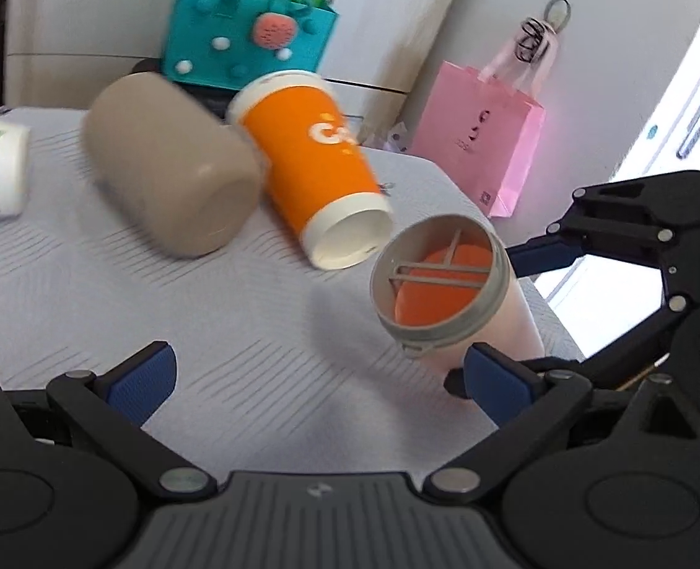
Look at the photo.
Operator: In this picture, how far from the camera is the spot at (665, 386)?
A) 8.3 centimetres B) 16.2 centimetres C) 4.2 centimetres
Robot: A
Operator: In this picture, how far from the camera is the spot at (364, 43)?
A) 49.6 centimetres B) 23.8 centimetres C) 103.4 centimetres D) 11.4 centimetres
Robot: C
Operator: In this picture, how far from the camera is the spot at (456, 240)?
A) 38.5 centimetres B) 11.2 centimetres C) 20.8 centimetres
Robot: C
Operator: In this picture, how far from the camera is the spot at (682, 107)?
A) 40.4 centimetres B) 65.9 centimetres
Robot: B
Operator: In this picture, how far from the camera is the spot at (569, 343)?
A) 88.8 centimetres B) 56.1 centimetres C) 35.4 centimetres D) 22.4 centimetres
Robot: C
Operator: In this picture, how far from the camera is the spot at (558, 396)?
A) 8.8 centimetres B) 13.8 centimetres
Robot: A
